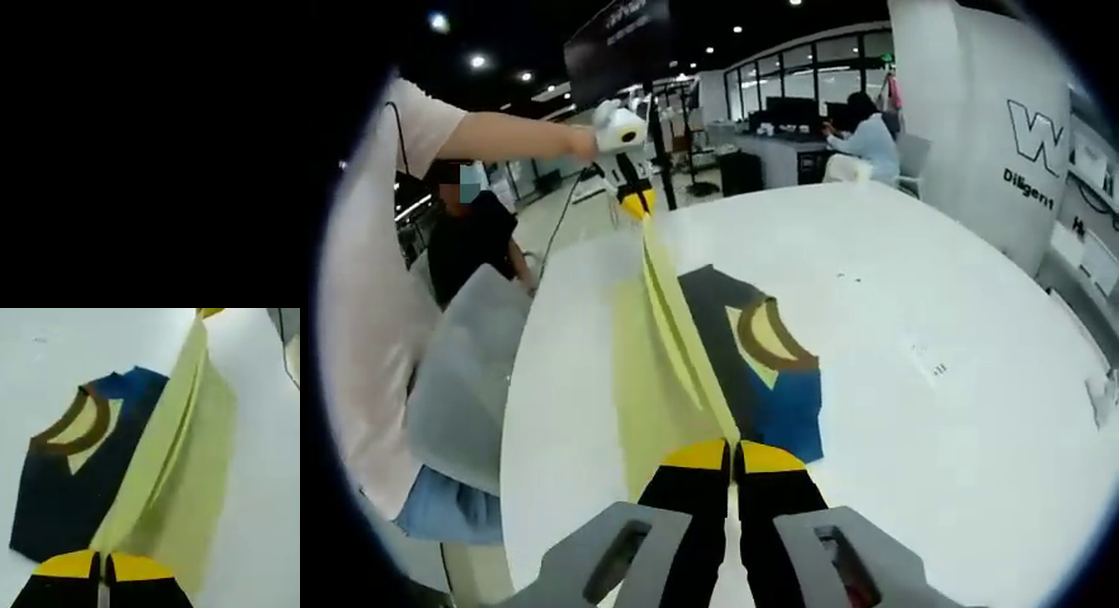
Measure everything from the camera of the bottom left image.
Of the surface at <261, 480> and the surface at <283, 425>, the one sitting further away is the surface at <283, 425>.
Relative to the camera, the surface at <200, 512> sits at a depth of 29 cm.
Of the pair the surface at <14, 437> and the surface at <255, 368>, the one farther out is the surface at <255, 368>.
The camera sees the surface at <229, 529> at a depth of 29 cm.
